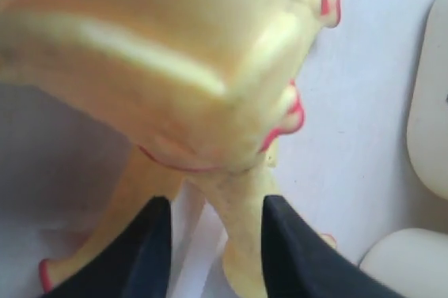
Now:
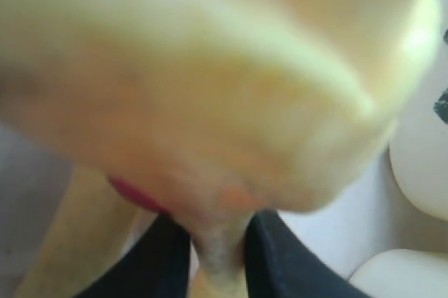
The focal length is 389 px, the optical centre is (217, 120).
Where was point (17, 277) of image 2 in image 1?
[88, 230]
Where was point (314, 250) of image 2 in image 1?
[335, 225]
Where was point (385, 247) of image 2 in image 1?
[400, 226]
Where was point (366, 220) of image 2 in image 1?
[383, 202]
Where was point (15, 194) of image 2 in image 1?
[88, 163]
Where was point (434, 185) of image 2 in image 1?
[445, 169]
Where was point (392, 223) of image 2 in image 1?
[408, 205]
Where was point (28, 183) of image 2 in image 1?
[98, 155]
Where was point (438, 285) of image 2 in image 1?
[446, 256]
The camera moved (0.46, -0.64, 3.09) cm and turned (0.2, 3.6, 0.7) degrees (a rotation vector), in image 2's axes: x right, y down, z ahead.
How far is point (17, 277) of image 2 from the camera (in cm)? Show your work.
In image 1: (88, 230)
Lens distortion: small
With the camera's turn undone = (88, 230) rotated by (-0.2, -3.6, -0.7) degrees = (62, 236)
Parallax in x = 62 - 17 = 45 px
Pixels from centre = 62 - 217 = -155 px
Depth = (focal length * move right - pixels from centre * move ahead) / parallax = (389 * 0.46 - (-155) * 3.09) / 45 = (178.94 - (-478.95)) / 45 = 657.89 / 45 = 14.6 cm
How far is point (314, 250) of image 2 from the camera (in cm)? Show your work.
In image 1: (335, 225)
Lens distortion: small
With the camera's turn undone = (335, 225) rotated by (-0.2, -3.6, -0.7) degrees = (310, 223)
Parallax in y = 223 - 250 = -27 px
Pixels from centre = 223 - 120 = 103 px
Depth = (focal length * move down - pixels from centre * move ahead) / parallax = (389 * (-0.64) - 103 * 3.09) / (-27) = (-248.96 - 318.27) / (-27) = -567.23 / (-27) = 21.0 cm
